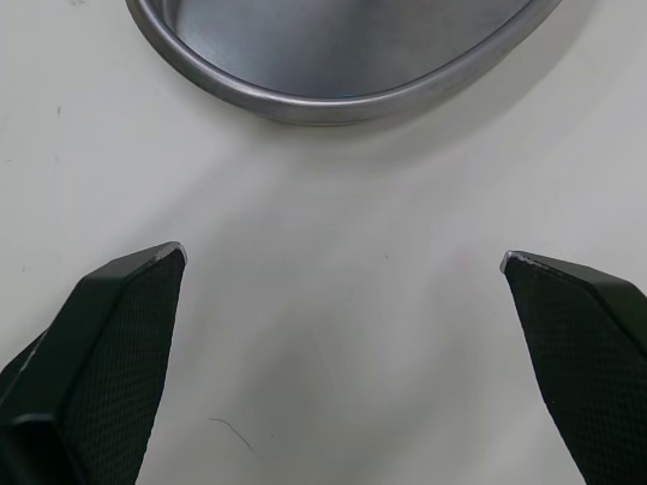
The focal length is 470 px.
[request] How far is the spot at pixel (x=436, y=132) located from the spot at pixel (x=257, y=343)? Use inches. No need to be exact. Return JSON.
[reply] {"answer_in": 3}
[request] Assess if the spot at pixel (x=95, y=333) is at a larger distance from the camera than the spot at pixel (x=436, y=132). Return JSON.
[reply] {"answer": false}
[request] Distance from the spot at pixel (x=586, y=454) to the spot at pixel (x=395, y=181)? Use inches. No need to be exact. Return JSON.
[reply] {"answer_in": 3}
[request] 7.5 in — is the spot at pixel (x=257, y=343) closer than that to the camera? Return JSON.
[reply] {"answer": true}
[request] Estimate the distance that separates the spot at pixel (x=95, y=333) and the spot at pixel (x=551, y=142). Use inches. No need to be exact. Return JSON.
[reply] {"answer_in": 6}
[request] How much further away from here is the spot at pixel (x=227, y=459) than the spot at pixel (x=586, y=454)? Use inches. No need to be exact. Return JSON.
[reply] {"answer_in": 2}
